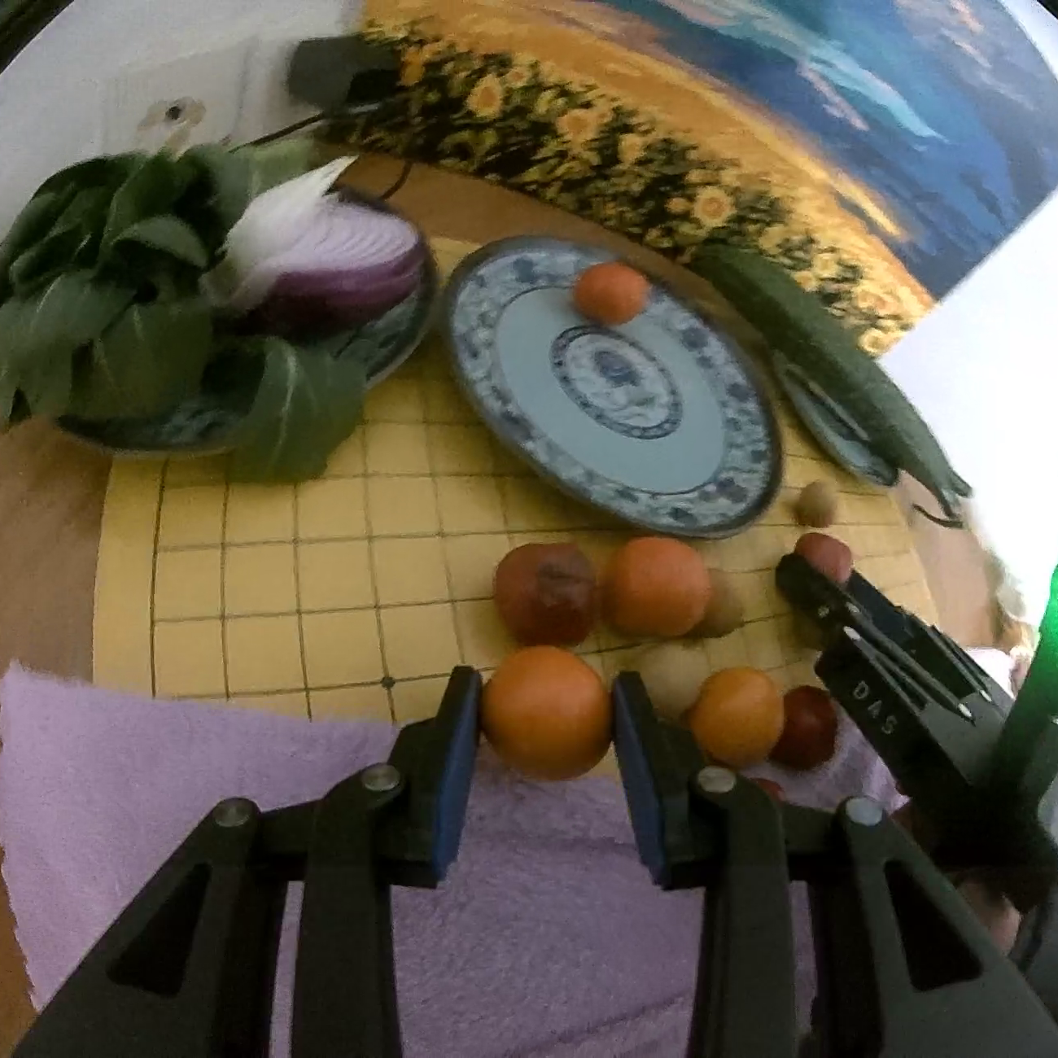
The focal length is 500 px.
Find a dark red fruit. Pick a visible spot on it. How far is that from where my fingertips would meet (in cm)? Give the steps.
Where the fingertips would meet: pixel (539, 685), depth: about 13.1 cm
Dark red fruit: pixel (544, 592), depth: about 13.6 cm
Ahead = object depth - fingertip depth = 13.6 - 13.1 = 0.5 cm
Right of the fingertips: about 0.1 cm
Down from the fingertips: about -2.5 cm
Distance = sqrt(ahead^2 + right^2 + down^2) = sqrt(0.5^2 + 0.1^2 + (-2.5)^2) = 2.6 cm
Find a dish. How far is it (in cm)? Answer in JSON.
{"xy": [392, 351], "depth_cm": 15.9}
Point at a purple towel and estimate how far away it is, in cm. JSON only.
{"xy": [156, 798], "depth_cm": 9.0}
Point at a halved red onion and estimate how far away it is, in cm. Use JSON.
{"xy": [343, 261], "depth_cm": 12.1}
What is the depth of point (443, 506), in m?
0.17
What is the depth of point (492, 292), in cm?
20.3
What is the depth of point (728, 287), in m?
0.26
